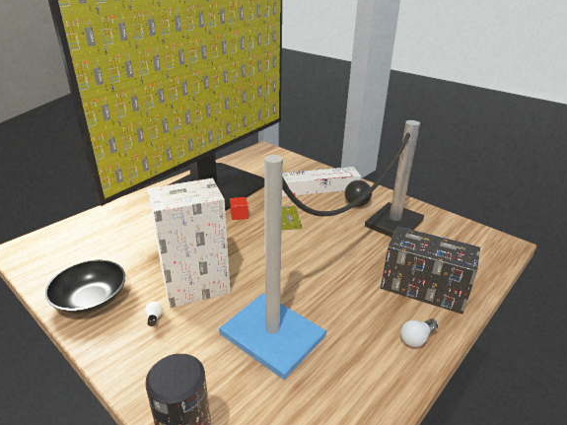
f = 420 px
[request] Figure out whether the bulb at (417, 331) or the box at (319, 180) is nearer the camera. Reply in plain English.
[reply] When the box at (319, 180) and the bulb at (417, 331) are compared by distance to the camera, the closer is the bulb.
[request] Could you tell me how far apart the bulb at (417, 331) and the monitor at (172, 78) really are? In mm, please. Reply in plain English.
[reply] A straight line from the bulb at (417, 331) to the monitor at (172, 78) would be 575 millimetres long.
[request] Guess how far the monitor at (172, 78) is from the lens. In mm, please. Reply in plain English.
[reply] The camera is separated from the monitor at (172, 78) by 747 millimetres.
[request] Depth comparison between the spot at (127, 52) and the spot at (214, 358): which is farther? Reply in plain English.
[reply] From the camera's viewpoint, the farther of the spot at (127, 52) and the spot at (214, 358) is the spot at (127, 52).
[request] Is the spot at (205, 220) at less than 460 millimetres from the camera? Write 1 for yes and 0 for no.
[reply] 0
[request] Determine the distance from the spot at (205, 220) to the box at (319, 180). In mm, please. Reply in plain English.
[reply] A straight line from the spot at (205, 220) to the box at (319, 180) would be 399 millimetres long.
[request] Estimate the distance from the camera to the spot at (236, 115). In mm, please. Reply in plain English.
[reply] From where the picture was taken, the spot at (236, 115) is about 924 millimetres away.
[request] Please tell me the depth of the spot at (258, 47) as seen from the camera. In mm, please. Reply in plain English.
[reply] As far as I can tell, the spot at (258, 47) is 914 millimetres from the camera.
